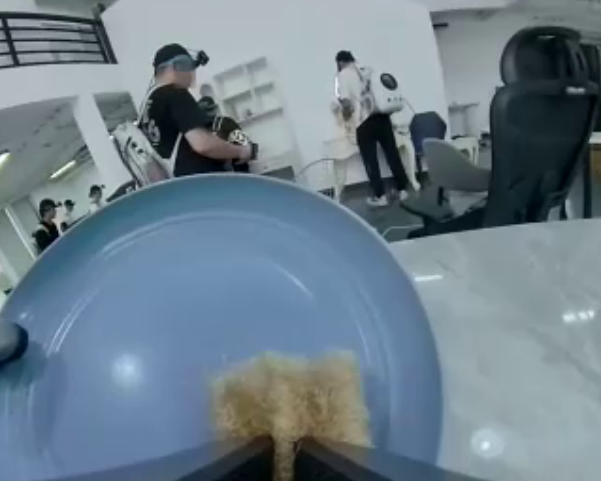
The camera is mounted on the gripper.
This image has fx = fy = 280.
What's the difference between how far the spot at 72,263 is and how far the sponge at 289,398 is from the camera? Approximately 0.2 ft
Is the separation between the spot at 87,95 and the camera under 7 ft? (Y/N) N
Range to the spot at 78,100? Approximately 9.1 ft
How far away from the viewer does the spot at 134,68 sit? Approximately 10.9 ft
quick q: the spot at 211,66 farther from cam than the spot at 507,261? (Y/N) Y
